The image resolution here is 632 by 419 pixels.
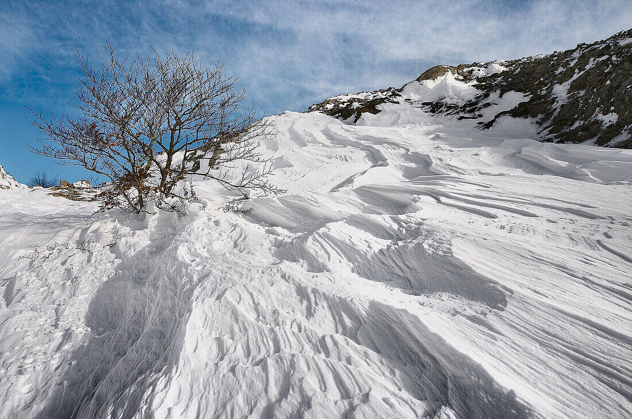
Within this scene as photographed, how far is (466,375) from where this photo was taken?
166cm

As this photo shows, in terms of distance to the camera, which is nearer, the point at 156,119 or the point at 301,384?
the point at 301,384

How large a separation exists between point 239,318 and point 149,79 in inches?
208

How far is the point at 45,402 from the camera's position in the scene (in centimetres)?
220

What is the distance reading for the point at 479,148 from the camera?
829 centimetres

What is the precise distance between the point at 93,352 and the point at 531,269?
4.21 m

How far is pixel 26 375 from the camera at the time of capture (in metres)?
2.36

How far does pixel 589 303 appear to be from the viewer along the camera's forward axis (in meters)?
2.05

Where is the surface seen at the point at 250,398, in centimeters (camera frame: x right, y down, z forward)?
(-41, 120, 171)

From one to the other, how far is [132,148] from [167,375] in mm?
4680

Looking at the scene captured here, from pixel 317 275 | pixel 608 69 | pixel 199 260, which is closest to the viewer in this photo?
pixel 317 275

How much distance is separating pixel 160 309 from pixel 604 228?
198 inches

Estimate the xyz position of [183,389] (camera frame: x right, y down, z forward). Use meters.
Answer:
(-0.89, 1.21, 1.81)

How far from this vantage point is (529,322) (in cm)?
193

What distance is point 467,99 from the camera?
1588 cm

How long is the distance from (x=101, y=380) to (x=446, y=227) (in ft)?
12.5

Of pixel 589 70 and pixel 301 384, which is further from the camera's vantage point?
pixel 589 70

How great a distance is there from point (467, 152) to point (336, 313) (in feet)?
24.9

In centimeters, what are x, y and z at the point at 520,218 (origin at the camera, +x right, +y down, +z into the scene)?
(271, 12, 357)

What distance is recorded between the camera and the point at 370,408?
1541 millimetres

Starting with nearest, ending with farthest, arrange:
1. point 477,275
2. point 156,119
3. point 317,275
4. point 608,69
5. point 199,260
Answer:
point 477,275 < point 317,275 < point 199,260 < point 156,119 < point 608,69

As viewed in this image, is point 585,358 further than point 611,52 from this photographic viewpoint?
No

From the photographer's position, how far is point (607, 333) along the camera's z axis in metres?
1.79
